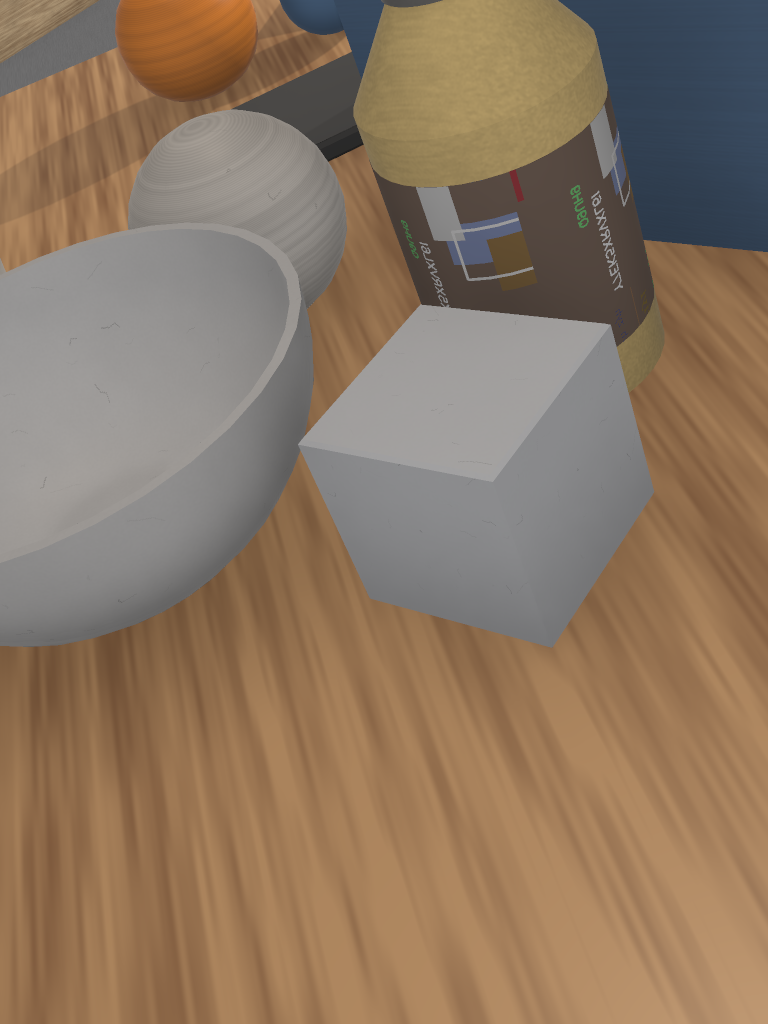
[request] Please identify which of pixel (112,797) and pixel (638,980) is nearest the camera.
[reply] pixel (638,980)
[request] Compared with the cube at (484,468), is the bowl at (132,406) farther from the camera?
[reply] yes
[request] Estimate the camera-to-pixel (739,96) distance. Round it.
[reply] 0.35 m
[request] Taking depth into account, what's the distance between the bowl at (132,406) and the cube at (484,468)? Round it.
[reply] 0.16 m
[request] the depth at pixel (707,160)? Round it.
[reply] 0.37 m
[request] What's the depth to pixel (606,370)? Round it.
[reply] 0.29 m
